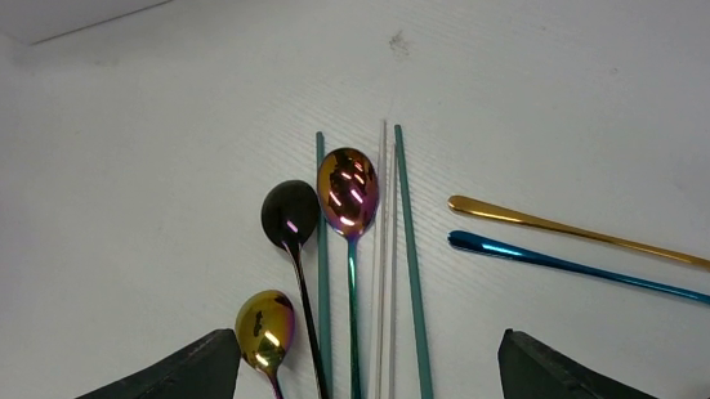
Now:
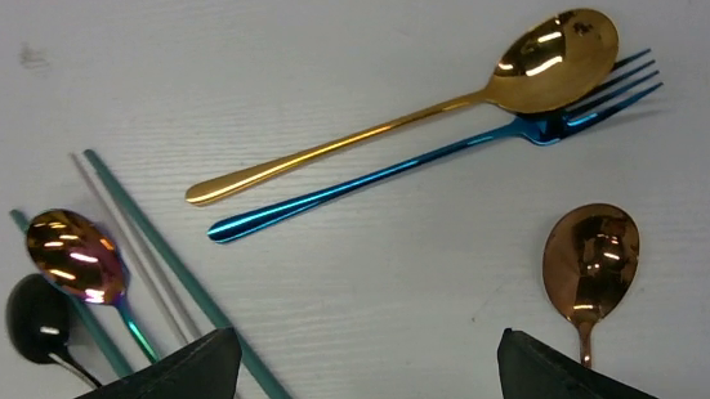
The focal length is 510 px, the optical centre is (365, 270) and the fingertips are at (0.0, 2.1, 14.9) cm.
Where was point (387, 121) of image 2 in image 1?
[626, 239]
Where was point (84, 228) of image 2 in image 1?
[371, 178]
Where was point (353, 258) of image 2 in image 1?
[542, 318]
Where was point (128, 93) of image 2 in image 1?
[450, 105]
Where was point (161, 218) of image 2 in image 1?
[420, 202]
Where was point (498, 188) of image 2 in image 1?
[682, 338]
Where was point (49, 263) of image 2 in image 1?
[335, 187]
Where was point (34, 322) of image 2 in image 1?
[286, 213]
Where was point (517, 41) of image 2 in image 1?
out of view
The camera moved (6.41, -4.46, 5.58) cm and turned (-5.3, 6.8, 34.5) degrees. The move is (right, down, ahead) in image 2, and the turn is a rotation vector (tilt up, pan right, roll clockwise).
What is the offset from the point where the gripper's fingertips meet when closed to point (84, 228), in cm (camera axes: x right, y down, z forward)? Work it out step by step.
In image 1: (371, 178)
Lens distortion: small
Without the rotation = (371, 178) rotated by (5.3, -6.8, -34.5) degrees = (244, 161)
Disparity in x = 244 - 84 = 160 px
Pixels from centre = 244 - 365 = -121 px
Depth = (focal length · move right - pixels from centre · move ahead) / disparity = (510 · 6.41 - (-121) · 5.58) / 160 = (3269.1 - (-675.18)) / 160 = 3944.28 / 160 = 24.7 cm
Right of the camera ≈ -13.8 cm
Down from the camera ≈ -2.1 cm
From the fingertips = (right, down, depth) - fingertips = (-13.8, -2.1, 24.7) - (0.0, 2.1, 14.9) = (-13.8, -4.2, 9.8) cm
Between the fingers? no
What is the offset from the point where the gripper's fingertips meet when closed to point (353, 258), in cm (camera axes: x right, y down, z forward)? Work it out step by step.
In image 1: (542, 318)
Lens distortion: small
Without the rotation = (542, 318) rotated by (5.3, -6.8, -34.5) degrees = (463, 185)
Disparity in x = 463 - 353 = 110 px
Pixels from centre = 463 - 365 = 98 px
Depth = (focal length · move right - pixels from centre · move ahead) / disparity = (510 · 6.41 - 98 · 5.58) / 110 = (3269.1 - 546.84) / 110 = 2722.26 / 110 = 24.7 cm
Right of the camera = (x - centre x) · depth / focal length = (353 - 365) · 24.7 / 510 = -0.6 cm
Down from the camera = (y - centre y) · depth / focal length = (258 - 270) · 24.7 / 510 = -0.6 cm
From the fingertips = (right, down, depth) - fingertips = (-0.6, -0.6, 24.7) - (0.0, 2.1, 14.9) = (-0.6, -2.7, 9.8) cm
Between the fingers? no
